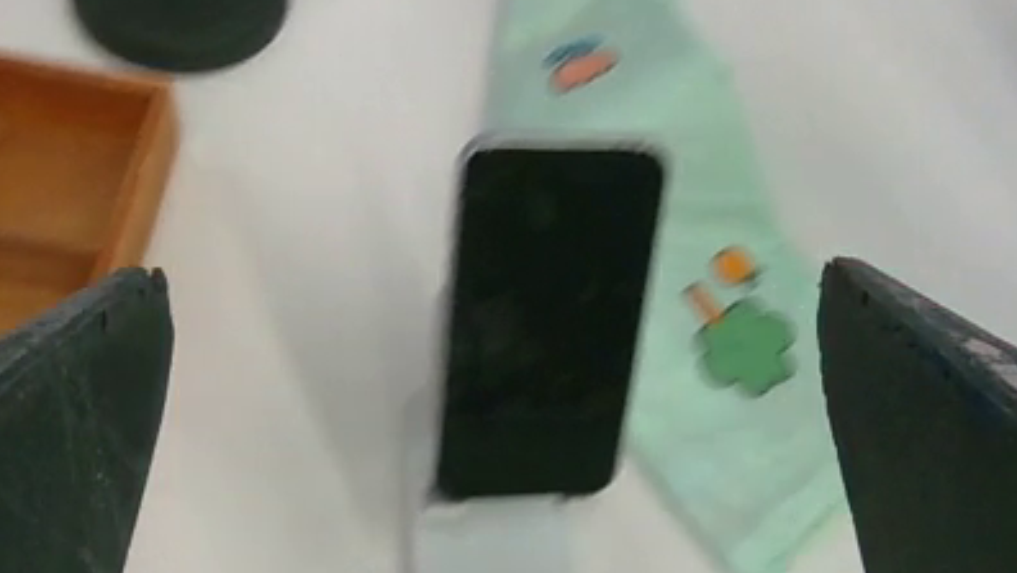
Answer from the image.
The phone stand at (491, 569) from the dark phone at (558, 206), distance? Answer in a sentence.

That's roughly 174 mm.

How much jaw opening does the dark phone at (558, 206) require? Tell me briefly.

Close to 68 mm.

Please tell me the depth of the phone stand at (491, 569) as seen from the camera. Tell me briefly.

446 mm or so.

distance camera the dark phone at (558, 206)
Tell me briefly.

Roughly 361 mm.

